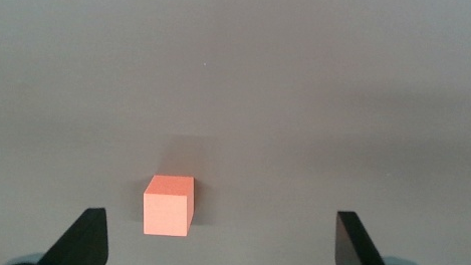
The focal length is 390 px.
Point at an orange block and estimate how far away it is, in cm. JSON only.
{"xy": [169, 196], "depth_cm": 53.1}
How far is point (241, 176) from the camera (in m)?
0.586
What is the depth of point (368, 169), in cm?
58.1
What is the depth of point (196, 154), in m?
0.579
